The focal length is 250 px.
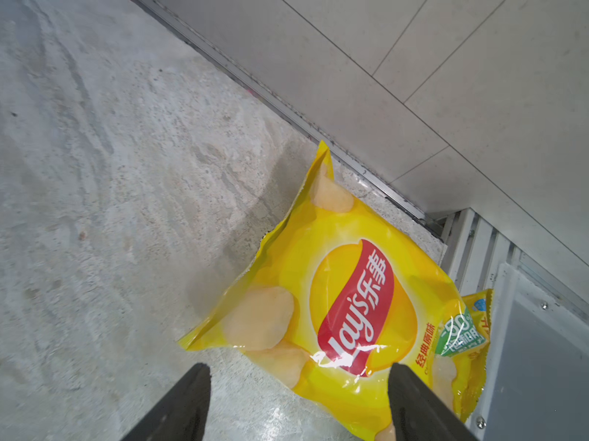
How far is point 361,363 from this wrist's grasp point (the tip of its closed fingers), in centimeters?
6.7

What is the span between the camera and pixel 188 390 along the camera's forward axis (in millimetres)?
71

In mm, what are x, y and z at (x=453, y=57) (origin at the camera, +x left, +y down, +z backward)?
(-112, -107, -177)

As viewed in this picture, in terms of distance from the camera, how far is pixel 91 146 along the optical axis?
0.639 ft

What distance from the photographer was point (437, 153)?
241mm

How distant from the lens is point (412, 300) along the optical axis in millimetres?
165

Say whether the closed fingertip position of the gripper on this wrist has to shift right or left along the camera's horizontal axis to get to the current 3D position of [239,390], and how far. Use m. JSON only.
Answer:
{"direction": "left", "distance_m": 0.044}

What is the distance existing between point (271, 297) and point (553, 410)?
1.102 ft

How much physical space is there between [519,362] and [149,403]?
13.64 inches

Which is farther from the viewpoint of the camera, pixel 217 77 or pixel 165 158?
pixel 217 77

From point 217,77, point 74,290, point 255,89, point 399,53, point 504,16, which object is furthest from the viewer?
point 255,89

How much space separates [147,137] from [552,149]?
0.316 meters

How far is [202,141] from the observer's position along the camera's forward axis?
0.219 meters

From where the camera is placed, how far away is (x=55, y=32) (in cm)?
20.8

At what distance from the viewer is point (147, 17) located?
0.232m

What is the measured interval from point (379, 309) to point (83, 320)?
0.198 m

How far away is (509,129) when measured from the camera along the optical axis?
0.629ft

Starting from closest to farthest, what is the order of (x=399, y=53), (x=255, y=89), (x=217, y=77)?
(x=399, y=53) → (x=217, y=77) → (x=255, y=89)

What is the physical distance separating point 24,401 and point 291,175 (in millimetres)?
232

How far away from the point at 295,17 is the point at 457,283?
283mm

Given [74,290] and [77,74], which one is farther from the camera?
[77,74]

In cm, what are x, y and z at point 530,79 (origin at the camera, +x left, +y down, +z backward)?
(-15.5, -8.6, -16.4)

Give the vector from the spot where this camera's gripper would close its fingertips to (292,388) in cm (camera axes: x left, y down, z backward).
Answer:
(0.3, 4.1, -5.4)

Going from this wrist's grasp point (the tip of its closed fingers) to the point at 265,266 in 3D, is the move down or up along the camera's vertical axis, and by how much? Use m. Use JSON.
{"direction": "up", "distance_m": 0.027}

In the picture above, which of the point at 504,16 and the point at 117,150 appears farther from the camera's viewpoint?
the point at 117,150

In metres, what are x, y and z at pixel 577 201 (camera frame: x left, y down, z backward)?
(-0.240, -0.015, -0.205)

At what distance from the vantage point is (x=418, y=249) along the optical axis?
18.7cm
